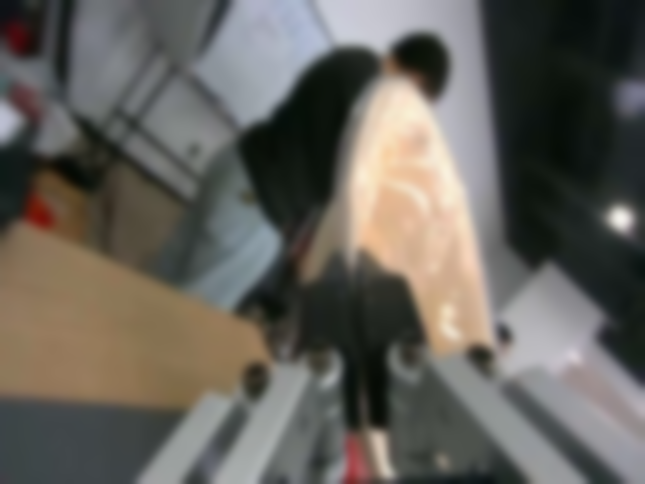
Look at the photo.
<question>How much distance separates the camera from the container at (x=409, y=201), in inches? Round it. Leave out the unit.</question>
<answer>8</answer>
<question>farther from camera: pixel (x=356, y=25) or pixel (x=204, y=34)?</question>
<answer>pixel (x=356, y=25)</answer>
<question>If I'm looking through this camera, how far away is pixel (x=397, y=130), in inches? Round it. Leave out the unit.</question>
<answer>8</answer>
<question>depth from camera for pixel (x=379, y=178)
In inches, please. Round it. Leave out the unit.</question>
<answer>8</answer>
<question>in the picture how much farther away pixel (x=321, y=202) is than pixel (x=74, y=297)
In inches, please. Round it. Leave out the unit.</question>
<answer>28</answer>
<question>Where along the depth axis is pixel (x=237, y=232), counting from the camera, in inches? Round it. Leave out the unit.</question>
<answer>47</answer>
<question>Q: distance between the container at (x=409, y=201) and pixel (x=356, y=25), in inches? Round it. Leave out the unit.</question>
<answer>108</answer>
